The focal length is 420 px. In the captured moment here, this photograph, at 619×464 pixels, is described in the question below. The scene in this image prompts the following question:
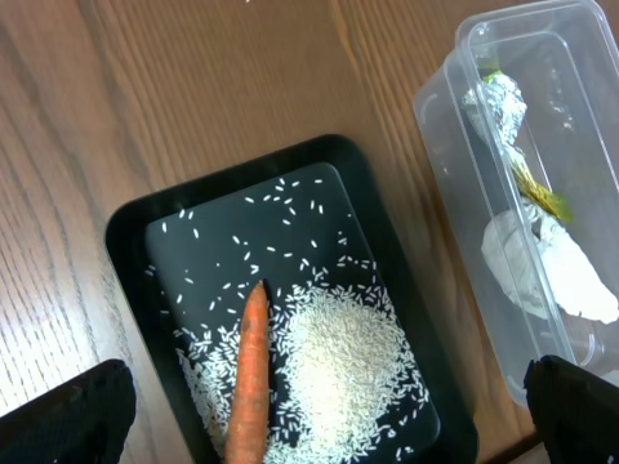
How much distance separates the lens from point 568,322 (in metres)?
0.37

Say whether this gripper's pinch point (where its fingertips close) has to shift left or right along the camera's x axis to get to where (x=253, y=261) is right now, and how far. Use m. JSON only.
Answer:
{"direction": "left", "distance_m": 0.045}

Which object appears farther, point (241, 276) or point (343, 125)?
point (343, 125)

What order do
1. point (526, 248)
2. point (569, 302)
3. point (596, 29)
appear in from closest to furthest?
point (526, 248) → point (596, 29) → point (569, 302)

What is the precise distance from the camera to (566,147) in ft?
1.15

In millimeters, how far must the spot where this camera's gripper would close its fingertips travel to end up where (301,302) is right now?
229

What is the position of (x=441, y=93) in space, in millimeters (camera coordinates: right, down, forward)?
(98, -103, 307)

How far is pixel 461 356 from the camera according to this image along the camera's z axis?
34.8 centimetres

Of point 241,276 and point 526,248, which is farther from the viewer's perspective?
point 241,276

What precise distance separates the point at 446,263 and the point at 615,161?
0.15 meters

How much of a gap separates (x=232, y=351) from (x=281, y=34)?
25.5 cm

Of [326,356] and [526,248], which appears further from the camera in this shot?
[326,356]

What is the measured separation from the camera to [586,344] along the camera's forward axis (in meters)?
0.37

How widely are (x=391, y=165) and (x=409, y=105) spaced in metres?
0.06

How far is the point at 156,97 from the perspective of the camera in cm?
31.8

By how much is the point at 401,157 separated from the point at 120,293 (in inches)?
9.56

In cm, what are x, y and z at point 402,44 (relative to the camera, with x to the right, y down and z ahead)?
(8.3, -16.6, 36.7)

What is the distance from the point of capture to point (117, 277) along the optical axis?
27.5 cm

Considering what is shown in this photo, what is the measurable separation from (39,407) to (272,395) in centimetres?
25.8

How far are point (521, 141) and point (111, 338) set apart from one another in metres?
0.37

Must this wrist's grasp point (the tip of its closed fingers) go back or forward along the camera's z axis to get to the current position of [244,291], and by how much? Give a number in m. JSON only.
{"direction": "forward", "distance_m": 0.220}

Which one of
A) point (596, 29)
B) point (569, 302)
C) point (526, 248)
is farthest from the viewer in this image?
point (569, 302)

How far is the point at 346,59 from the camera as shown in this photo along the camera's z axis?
0.35m

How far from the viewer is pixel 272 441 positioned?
0.31 m

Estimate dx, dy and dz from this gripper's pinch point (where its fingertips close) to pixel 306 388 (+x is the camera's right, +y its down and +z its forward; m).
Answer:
(-0.005, 0.085, 0.221)

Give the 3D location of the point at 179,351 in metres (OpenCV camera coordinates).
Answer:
(-0.092, 0.085, 0.302)

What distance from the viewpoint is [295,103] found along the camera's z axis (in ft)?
1.12
